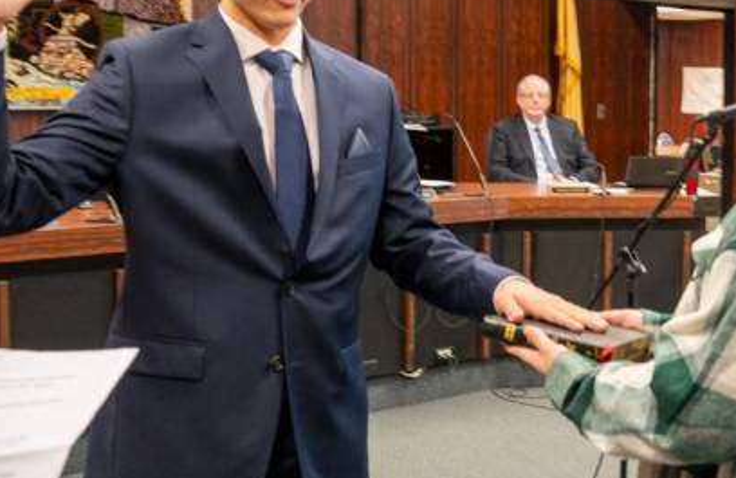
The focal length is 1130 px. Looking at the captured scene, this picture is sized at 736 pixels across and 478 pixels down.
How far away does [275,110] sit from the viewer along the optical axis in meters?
1.64

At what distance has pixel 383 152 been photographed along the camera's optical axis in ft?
5.75

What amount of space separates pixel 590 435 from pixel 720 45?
43.2ft

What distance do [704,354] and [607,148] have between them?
835 centimetres

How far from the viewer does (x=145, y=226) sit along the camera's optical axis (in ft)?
5.17

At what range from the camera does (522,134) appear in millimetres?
6813

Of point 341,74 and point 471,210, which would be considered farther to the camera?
point 471,210

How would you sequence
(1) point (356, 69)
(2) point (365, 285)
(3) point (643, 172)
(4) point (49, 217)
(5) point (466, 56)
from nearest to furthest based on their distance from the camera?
(4) point (49, 217) → (1) point (356, 69) → (2) point (365, 285) → (3) point (643, 172) → (5) point (466, 56)

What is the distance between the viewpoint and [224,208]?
5.14 ft

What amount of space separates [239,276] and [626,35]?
328 inches

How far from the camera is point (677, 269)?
224 inches

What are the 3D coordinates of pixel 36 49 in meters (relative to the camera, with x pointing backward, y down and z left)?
(-6.71, -1.11, 1.92)

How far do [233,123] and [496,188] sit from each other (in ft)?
14.5

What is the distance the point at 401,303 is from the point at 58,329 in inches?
61.4

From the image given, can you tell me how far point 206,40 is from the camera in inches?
65.0

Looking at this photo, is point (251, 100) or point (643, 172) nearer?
point (251, 100)

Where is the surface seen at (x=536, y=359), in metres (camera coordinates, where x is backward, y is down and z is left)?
(-1.52, 0.16, -0.23)

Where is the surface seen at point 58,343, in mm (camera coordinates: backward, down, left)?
(-4150, 370, 1099)

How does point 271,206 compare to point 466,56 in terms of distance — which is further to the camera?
point 466,56

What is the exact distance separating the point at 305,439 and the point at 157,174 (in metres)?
0.42

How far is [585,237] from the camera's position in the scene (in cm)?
546

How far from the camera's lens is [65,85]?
6.83 m

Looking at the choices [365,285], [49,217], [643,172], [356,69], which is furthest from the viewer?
[643,172]
